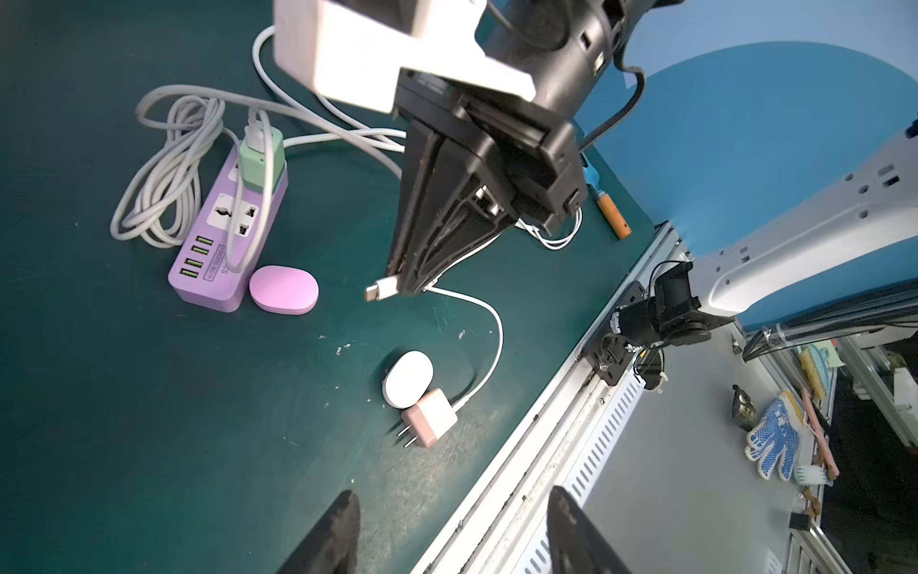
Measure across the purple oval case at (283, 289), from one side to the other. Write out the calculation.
Physical size ≈ 4.2 cm
Opposite edges: (279, 313), (287, 267)
Size in pixels = √((287 - 279)² + (313 - 267)²) = 47 px
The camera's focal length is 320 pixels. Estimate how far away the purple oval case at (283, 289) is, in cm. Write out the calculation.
Depth = focal length × physical size / size in pixels = 320 × 4.2 / 47 = 28.6 cm
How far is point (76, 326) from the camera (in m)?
0.252
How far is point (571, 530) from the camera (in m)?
0.074
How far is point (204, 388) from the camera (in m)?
0.276
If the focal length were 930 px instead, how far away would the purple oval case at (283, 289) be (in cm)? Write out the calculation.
Depth = focal length × physical size / size in pixels = 930 × 4.2 / 47 = 83.1 cm
